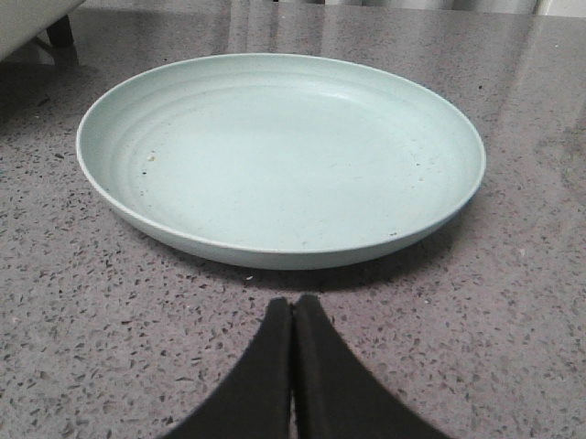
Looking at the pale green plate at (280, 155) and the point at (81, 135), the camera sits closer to the point at (81, 135).
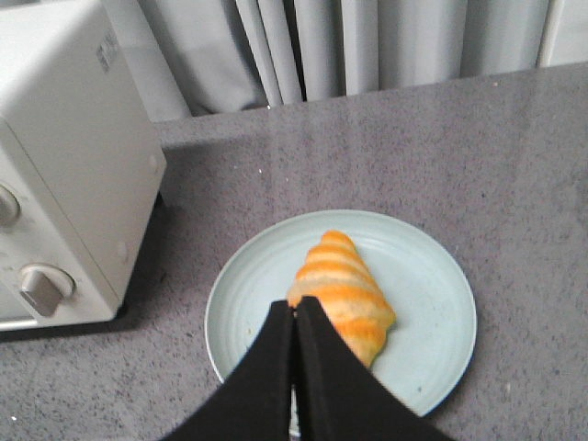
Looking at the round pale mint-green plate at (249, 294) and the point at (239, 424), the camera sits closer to the point at (239, 424).
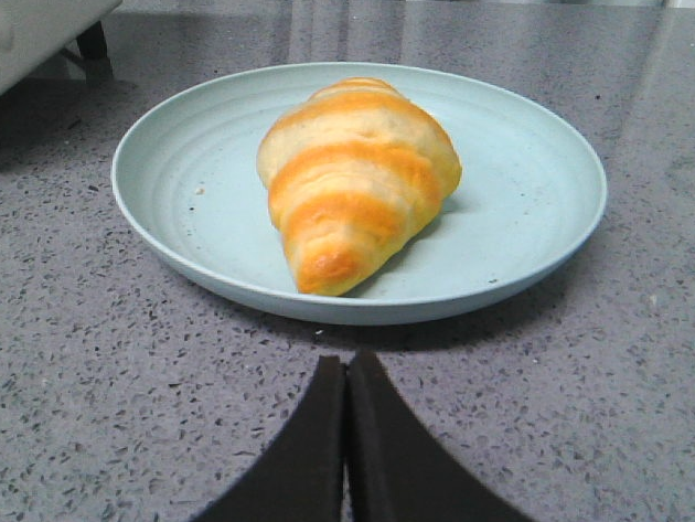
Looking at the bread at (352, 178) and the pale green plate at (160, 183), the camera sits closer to the bread.
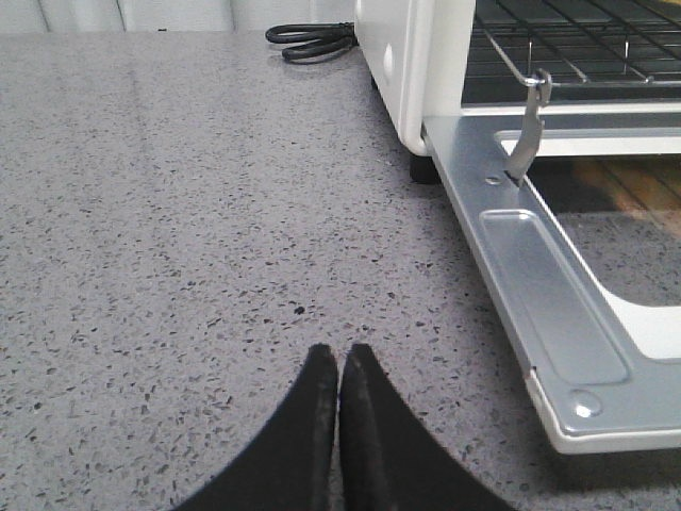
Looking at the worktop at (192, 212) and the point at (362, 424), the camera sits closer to the point at (362, 424).
